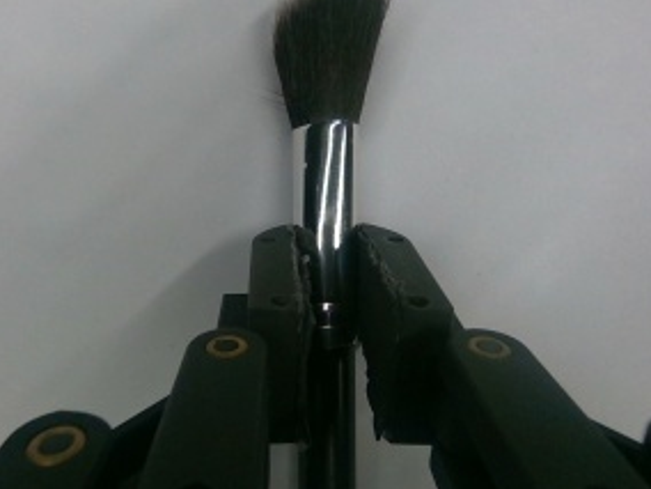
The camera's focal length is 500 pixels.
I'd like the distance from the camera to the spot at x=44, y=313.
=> 11.2 centimetres
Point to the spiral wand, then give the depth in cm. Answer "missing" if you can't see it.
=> missing
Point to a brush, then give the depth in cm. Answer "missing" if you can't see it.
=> x=326, y=134, 9.1 centimetres
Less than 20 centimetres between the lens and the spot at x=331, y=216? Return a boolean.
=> true
